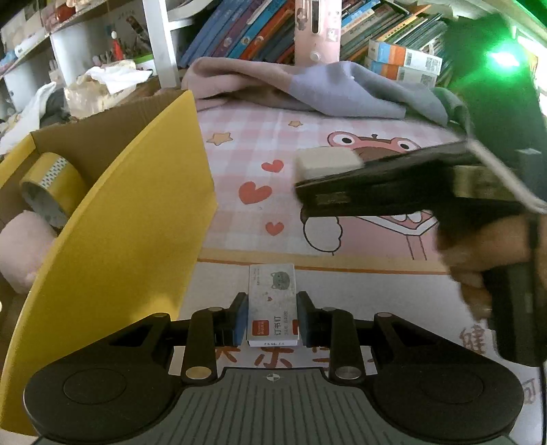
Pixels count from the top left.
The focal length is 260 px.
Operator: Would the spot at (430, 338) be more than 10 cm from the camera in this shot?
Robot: No.
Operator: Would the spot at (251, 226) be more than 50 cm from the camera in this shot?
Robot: No.
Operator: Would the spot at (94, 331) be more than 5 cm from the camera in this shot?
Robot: Yes.
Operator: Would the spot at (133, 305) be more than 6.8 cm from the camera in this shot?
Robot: Yes.
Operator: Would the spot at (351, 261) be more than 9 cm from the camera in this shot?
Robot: Yes.
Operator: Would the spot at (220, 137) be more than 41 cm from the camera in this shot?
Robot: No.
